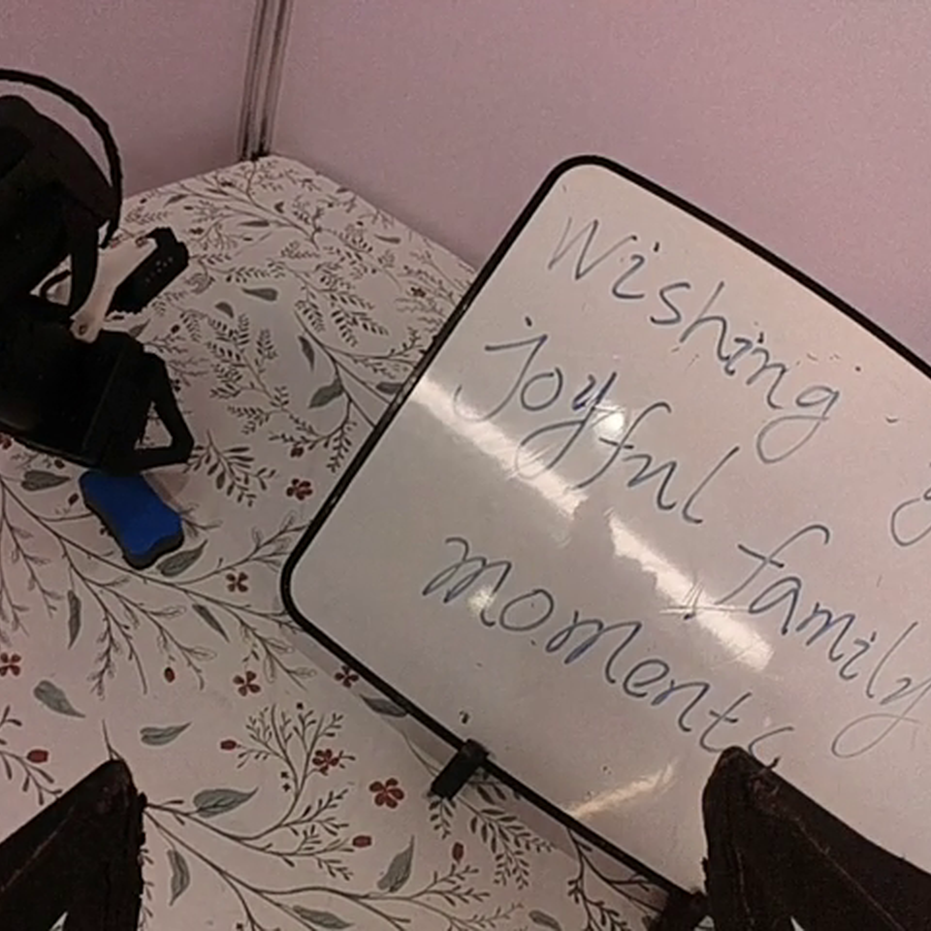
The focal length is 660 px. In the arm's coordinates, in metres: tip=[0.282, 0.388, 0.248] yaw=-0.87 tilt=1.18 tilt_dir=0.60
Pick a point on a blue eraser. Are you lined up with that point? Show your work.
Blue eraser: at (132, 513)
Going straight down, the gripper lands at: (309, 899)
Error right in the picture: about -0.118 m
Error up in the picture: about 0.195 m
Picture right, in the arm's axes = (cos(yaw), sin(yaw)) = (cos(-0.87), sin(-0.87)) = (0.645, -0.764)
Picture up, in the arm's axes = (-sin(yaw), cos(yaw)) = (0.764, 0.645)
Move = error right * picture right + error up * picture up = -0.118 * (0.645, -0.764) + 0.195 * (0.764, 0.645) = (0.073, 0.216) m
Goal = tip + move = (0.282, 0.388) + (0.073, 0.216) = (0.355, 0.604) m
Length of the move = sqrt(0.073^2 + 0.216^2) = 0.228 m
Lined up (within 0.02 m)? 0.228 >= 0.02, so no
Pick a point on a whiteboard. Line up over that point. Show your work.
Whiteboard: at (668, 514)
Going straight down, the gripper lands at: (309, 899)
Error right in the picture: about 0.147 m
Error up in the picture: about 0.156 m
Picture right, in the arm's axes = (cos(yaw), sin(yaw)) = (cos(-0.87), sin(-0.87)) = (0.645, -0.764)
Picture up, in the arm's axes = (-sin(yaw), cos(yaw)) = (0.764, 0.645)
Move = error right * picture right + error up * picture up = 0.147 * (0.645, -0.764) + 0.156 * (0.764, 0.645) = (0.214, -0.012) m
Goal = tip + move = (0.282, 0.388) + (0.214, -0.012) = (0.496, 0.376) m
Length of the move = sqrt(0.214^2 + (-0.012)^2) = 0.214 m
Lined up before moving (within 0.02 m)? 0.214 >= 0.02, so no
